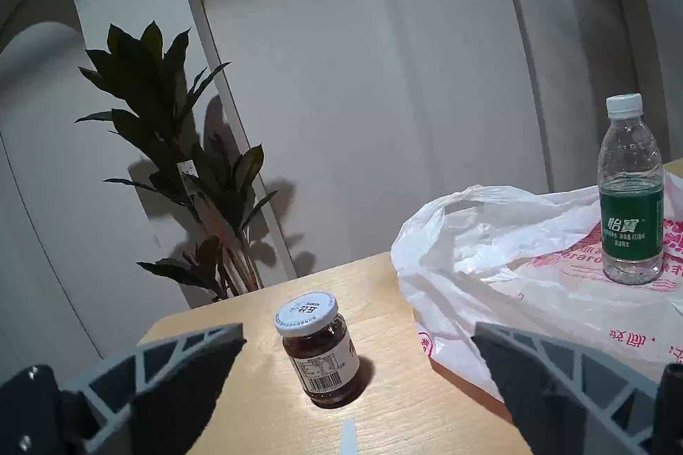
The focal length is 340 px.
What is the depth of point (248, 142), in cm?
158.0
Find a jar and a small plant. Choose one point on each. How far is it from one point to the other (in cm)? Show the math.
Jar: pixel (314, 332), depth ~ 26.9 cm
Small plant: pixel (143, 74), depth ~ 101.8 cm
Offset in the image plane ~ 91.7 cm
Depth offset = 101.8 - 26.9 = 74.9 cm
Distance = sqrt(offset in the image plane**2 + depth offset**2) = sqrt(91.7**2 + 74.9**2) = 118.4 cm
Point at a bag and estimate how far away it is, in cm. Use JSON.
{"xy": [500, 255], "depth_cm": 42.4}
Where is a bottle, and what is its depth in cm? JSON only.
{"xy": [631, 173], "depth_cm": 28.6}
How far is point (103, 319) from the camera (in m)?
1.742
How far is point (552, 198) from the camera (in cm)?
44.5
